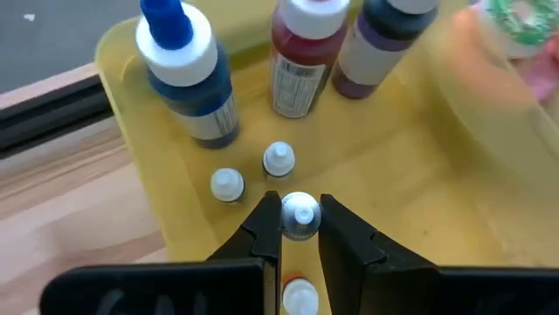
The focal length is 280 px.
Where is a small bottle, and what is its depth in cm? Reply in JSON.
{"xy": [181, 52], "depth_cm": 9.8}
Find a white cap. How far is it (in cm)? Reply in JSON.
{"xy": [313, 17], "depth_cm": 10.7}
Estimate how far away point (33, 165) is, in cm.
17.8
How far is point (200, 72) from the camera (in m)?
0.106
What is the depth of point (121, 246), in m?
0.171
